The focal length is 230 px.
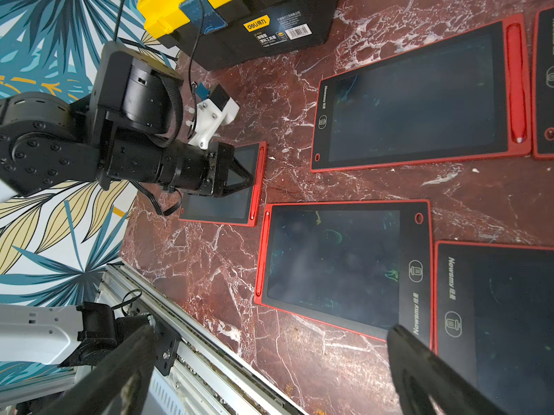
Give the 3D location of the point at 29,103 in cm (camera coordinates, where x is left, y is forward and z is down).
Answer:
(22.0, 19.8, -8.6)

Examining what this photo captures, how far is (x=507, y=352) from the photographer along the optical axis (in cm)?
20.3

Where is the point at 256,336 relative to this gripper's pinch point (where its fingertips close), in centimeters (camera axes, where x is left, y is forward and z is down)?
(2.9, 24.9, 12.8)

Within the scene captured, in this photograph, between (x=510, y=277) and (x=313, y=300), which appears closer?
(x=510, y=277)

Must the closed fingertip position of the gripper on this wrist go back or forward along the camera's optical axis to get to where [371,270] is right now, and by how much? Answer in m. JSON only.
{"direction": "forward", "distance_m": 0.178}

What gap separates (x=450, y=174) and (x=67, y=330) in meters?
0.543

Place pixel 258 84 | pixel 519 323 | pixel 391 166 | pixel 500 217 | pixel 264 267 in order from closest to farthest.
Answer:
1. pixel 519 323
2. pixel 500 217
3. pixel 391 166
4. pixel 264 267
5. pixel 258 84

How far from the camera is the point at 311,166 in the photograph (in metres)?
0.348

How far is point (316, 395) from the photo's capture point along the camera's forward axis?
282mm

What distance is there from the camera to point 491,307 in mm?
213

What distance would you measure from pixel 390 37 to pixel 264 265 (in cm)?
35.0

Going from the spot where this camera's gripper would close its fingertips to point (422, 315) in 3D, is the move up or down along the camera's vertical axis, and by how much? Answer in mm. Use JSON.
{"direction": "down", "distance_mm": 51}

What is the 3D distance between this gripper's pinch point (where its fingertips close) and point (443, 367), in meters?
0.058

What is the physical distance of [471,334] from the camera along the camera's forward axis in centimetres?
21.7

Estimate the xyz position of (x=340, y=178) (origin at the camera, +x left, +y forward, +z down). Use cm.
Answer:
(-8.6, 32.2, -3.7)

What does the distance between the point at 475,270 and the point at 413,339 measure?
0.645ft

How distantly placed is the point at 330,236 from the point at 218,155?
0.174 m

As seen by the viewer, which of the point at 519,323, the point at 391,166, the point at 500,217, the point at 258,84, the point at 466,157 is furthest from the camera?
the point at 258,84

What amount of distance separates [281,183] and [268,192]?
0.089ft

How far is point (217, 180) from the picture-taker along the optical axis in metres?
0.294

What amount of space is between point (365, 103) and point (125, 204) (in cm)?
70.2

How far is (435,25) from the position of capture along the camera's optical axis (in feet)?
0.963

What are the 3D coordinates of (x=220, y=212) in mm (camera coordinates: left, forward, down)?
(109, 439, 9)

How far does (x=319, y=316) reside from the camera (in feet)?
0.973

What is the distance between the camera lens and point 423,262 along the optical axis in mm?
247

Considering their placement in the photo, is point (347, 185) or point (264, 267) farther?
point (264, 267)

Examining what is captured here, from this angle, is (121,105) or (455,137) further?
(455,137)
